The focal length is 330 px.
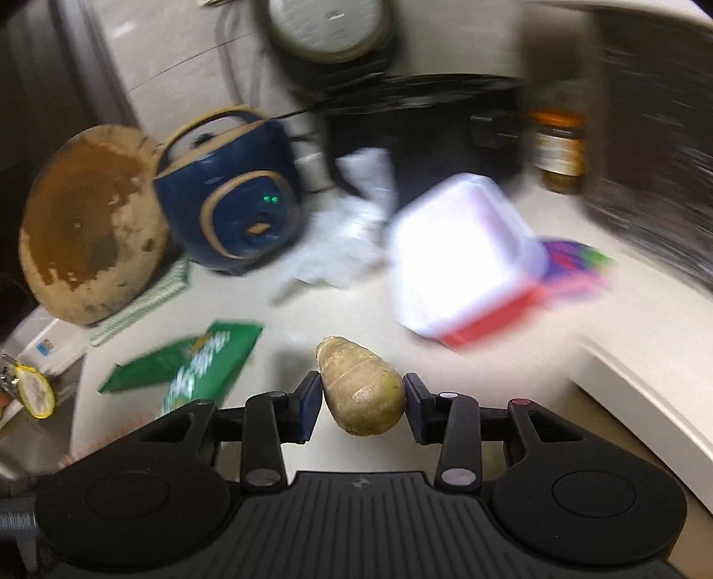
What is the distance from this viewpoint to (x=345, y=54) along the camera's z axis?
463 millimetres

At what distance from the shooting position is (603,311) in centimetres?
24.9

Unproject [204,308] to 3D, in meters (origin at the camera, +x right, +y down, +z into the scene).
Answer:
(-0.220, 0.011, 0.437)

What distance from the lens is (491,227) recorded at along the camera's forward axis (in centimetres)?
32.9

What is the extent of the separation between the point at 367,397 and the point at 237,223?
33.9 centimetres

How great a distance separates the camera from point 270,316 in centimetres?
38.2

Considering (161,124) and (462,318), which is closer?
(462,318)

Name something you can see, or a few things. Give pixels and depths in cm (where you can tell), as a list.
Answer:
- pale tabletop [490, 379]: 24.5 cm
- blue rice cooker [232, 196]: 36.5 cm
- crumpled clear plastic bag [343, 250]

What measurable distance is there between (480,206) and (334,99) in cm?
30.8

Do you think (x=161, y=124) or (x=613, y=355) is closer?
(x=613, y=355)

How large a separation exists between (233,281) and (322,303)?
0.569 feet

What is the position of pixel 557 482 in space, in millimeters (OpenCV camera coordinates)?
(39, 36, 50)

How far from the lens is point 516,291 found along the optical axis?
0.206 metres

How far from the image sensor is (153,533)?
36mm

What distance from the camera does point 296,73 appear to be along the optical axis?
0.449 m

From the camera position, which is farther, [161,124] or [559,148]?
[161,124]

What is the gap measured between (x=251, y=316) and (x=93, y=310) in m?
0.384

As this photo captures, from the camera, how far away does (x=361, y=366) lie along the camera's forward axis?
0.404ft
